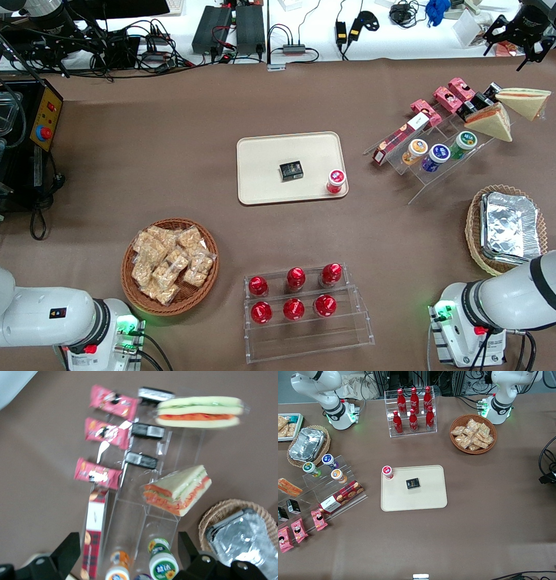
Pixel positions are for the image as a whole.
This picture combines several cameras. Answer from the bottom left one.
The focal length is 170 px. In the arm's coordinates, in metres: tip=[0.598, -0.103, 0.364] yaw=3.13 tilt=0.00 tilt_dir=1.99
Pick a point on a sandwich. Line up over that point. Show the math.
Sandwich: at (200, 412)
Going straight down, the gripper lands at: (138, 477)
Error right in the image ~ 0.116 m
Error up in the image ~ 0.142 m
Image right, in the arm's axes = (cos(yaw), sin(yaw)) = (cos(3.13), sin(3.13)) = (-1.000, 0.012)
Image up, in the arm's axes = (-sin(yaw), cos(yaw)) = (-0.012, -1.000)
Move = error right * image right + error up * image up = 0.116 * (-1.000, 0.012) + 0.142 * (-0.012, -1.000) = (-0.118, -0.141) m
Goal = tip + move = (0.598, -0.103) + (-0.118, -0.141) = (0.480, -0.244) m
Length of the move = sqrt((-0.118)**2 + (-0.141)**2) = 0.184 m
Lined up before moving (within 0.02 m)? 0.184 >= 0.02, so no
